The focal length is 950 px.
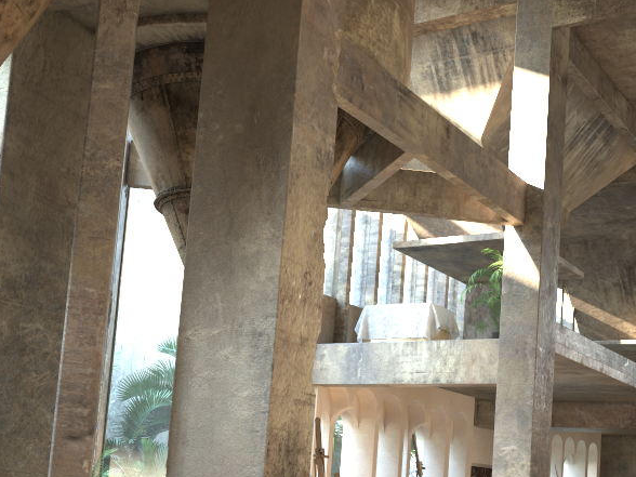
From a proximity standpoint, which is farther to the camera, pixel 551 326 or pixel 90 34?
pixel 551 326

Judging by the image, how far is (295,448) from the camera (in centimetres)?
787

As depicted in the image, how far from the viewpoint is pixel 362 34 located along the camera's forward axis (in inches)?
442

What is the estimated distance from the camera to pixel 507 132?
1741 cm

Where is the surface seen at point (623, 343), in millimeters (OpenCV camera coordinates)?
(8629, 2911, 26213)

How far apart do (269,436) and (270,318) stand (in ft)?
3.19

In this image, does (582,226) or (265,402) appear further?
(582,226)

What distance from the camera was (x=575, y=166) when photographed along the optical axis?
19.5 meters

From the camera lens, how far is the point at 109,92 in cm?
870

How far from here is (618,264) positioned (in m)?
26.0

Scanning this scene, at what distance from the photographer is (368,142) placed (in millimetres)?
13388

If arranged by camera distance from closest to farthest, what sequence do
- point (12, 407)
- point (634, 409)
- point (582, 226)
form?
point (12, 407), point (634, 409), point (582, 226)

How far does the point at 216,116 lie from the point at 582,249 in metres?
19.3

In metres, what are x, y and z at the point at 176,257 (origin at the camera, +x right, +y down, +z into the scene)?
(-8.53, 1.27, 59.09)

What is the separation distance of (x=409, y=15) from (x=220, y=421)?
639 cm

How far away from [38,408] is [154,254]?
47.8 m

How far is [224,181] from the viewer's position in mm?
8565

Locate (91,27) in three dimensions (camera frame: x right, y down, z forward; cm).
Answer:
(-249, -229, 1128)

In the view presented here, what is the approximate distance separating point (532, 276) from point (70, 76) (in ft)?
23.0

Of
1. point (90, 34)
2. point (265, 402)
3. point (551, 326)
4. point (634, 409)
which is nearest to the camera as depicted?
point (265, 402)

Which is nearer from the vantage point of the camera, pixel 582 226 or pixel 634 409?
pixel 634 409

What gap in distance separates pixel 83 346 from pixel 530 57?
9.48 metres

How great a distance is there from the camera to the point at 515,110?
15010 mm
